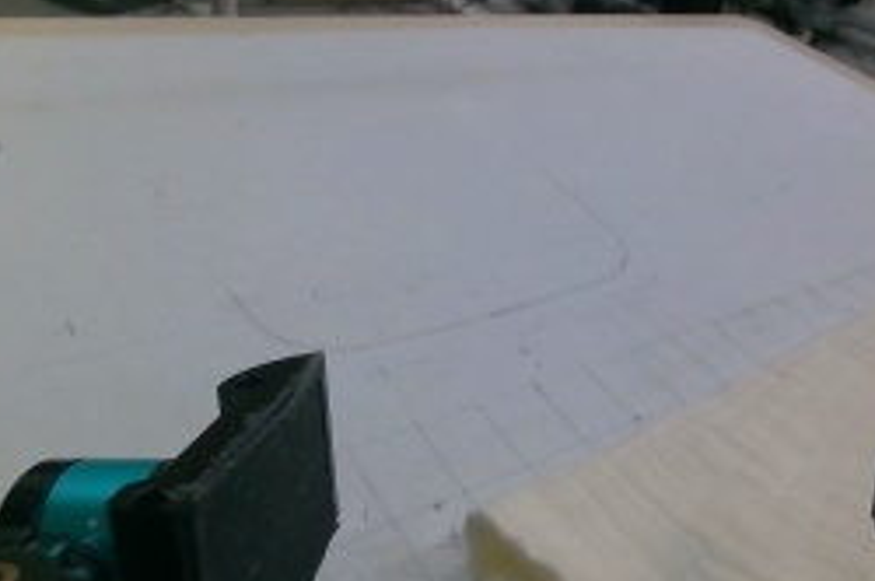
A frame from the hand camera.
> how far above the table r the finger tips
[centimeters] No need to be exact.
The drop is 7 cm.
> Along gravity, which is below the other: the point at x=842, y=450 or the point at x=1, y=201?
The point at x=1, y=201 is lower.
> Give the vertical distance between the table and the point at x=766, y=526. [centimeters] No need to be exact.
Its height is 3 cm.
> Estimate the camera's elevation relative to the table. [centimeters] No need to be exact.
The camera is at 15 cm.
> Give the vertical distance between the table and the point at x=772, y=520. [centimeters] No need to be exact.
Its height is 3 cm.
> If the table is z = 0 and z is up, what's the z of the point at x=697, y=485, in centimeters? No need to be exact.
Its height is 3 cm.
